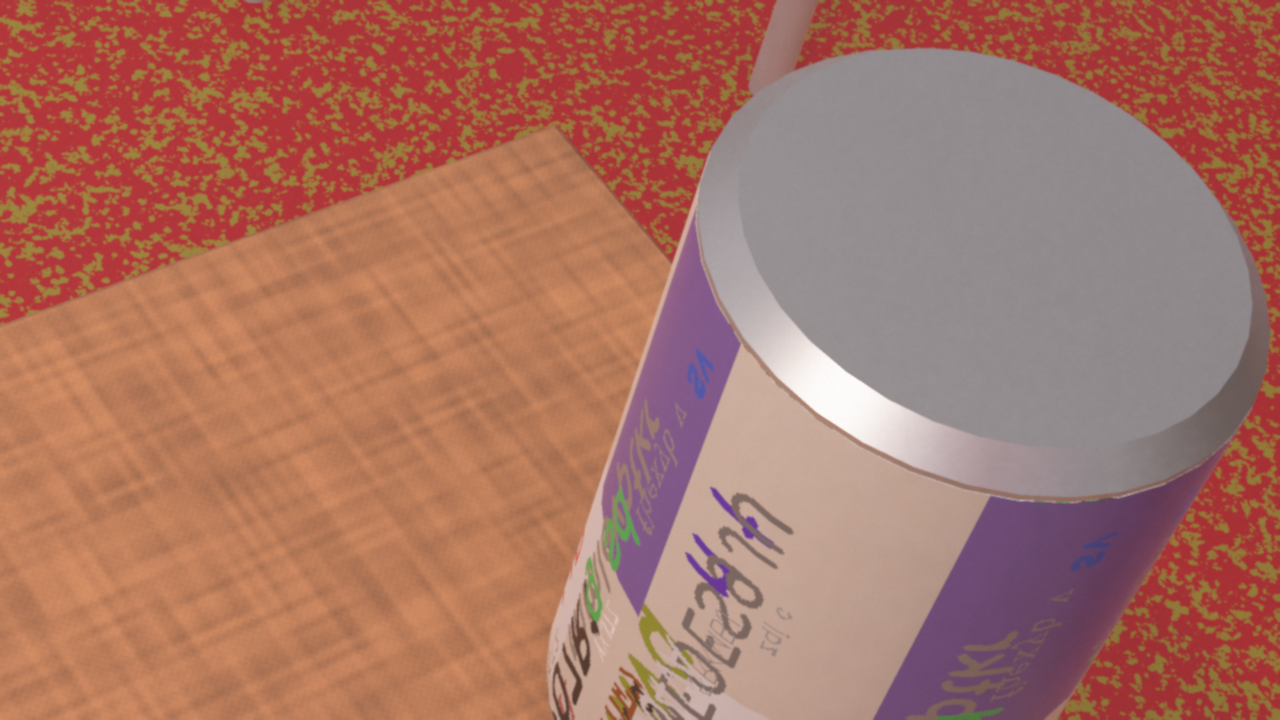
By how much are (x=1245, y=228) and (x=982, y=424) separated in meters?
1.66

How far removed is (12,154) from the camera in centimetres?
169.3

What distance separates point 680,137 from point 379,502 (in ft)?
4.73

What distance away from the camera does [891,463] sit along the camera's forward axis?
29.6 centimetres

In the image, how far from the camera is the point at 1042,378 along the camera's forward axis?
30.3 cm

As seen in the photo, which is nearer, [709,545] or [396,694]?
[709,545]

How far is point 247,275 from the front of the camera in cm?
43.2

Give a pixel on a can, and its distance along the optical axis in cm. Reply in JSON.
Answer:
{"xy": [909, 404], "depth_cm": 29.6}

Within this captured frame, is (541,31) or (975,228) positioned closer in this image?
(975,228)

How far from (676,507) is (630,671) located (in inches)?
1.39

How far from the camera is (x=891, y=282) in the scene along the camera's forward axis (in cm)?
30.7

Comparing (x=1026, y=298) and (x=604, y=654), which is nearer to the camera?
(x=1026, y=298)

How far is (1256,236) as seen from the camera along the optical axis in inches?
74.79

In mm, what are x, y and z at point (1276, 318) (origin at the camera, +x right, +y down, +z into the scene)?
(458, -30, 1848)

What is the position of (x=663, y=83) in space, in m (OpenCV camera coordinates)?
(0.017, -0.201, 1.870)

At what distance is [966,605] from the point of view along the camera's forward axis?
313 millimetres

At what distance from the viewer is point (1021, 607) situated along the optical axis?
31.5 cm

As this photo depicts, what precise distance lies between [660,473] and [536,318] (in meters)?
0.11
